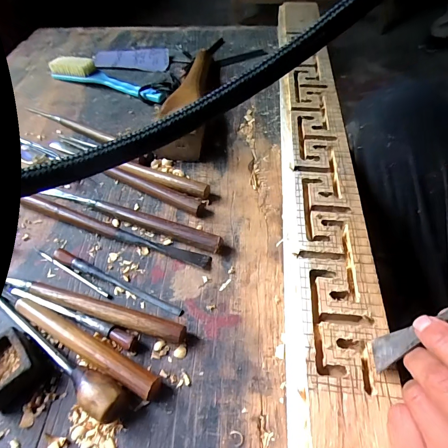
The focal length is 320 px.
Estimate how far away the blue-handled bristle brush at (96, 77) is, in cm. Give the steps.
Opposite edges: (48, 65), (165, 94)
Actual size parallel to the image plane ≈ 20.5 cm
Size in pixels = sqrt((165 - 48)^2 + (94 - 65)^2) = 121 px
Distance from the camera = focal length * actual size / size in pixels = 320 * 20.5 / 121 = 54.2 cm
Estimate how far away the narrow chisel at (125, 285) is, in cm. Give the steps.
Opposite edges: (54, 251), (181, 315)
Actual size parallel to the image plane ≈ 14.3 cm
Size in pixels = sqrt((181 - 54)^2 + (315 - 251)^2) = 142 px
Distance from the camera = focal length * actual size / size in pixels = 320 * 14.3 / 142 = 32.2 cm
